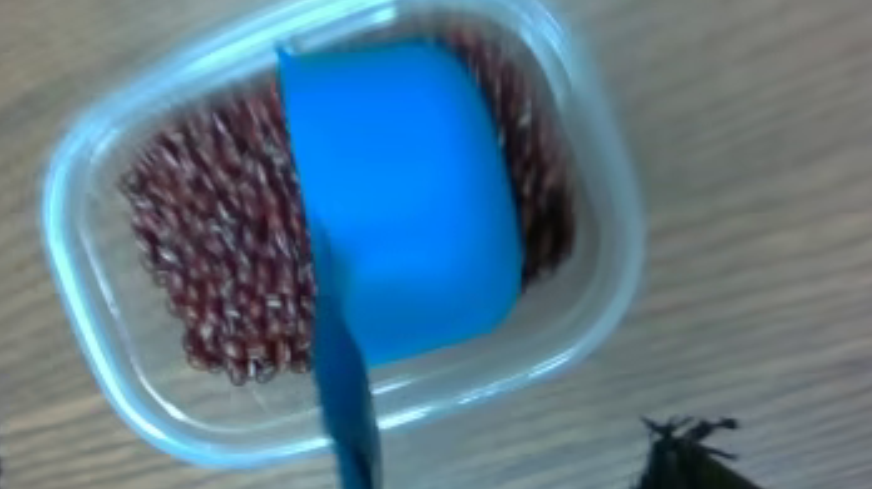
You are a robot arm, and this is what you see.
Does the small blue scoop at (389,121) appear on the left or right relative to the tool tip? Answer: right
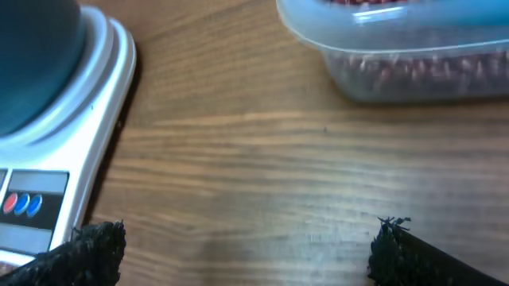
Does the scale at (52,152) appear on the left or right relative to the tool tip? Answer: left
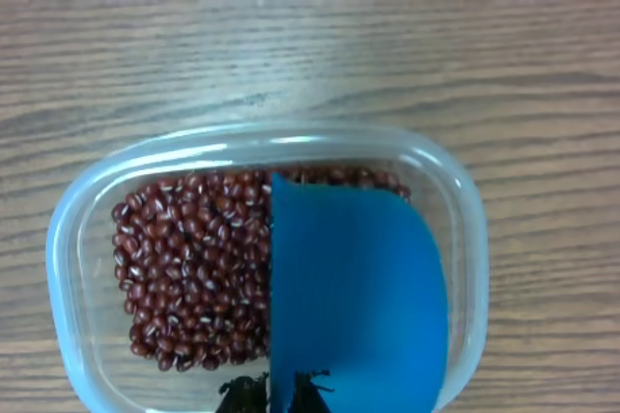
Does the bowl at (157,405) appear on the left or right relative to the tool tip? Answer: left
